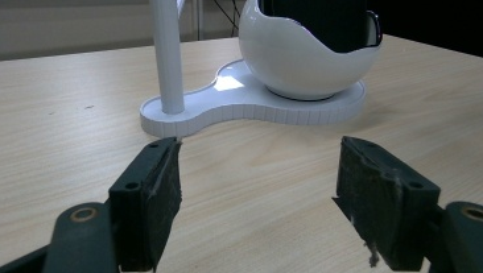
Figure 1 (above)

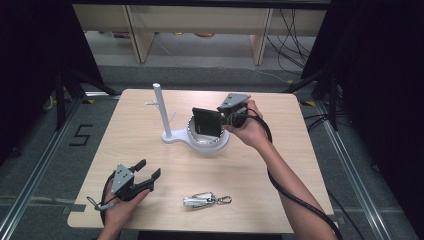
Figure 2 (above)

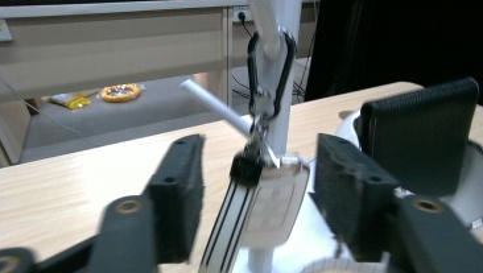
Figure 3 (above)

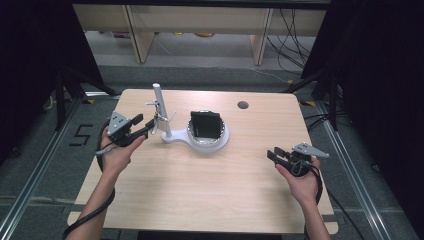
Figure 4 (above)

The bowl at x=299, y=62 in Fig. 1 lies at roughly 23 centimetres from the camera.
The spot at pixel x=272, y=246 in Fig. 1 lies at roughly 15 centimetres from the camera.
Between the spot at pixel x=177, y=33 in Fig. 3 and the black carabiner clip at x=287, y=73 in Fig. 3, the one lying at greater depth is the spot at pixel x=177, y=33 in Fig. 3.
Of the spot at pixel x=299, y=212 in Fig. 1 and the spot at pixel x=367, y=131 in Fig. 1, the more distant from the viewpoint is the spot at pixel x=367, y=131 in Fig. 1.
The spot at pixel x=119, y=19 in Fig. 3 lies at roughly 124 centimetres from the camera.
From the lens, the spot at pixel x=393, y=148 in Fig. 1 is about 24 centimetres away.
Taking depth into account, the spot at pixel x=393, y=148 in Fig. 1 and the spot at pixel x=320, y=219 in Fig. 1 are 11 centimetres apart.
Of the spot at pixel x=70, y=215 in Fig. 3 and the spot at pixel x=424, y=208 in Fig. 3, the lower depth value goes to the spot at pixel x=424, y=208 in Fig. 3.
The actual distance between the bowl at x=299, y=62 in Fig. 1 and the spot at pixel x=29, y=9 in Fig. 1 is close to 141 centimetres.
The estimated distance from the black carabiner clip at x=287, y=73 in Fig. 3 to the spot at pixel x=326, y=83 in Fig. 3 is 149 centimetres.
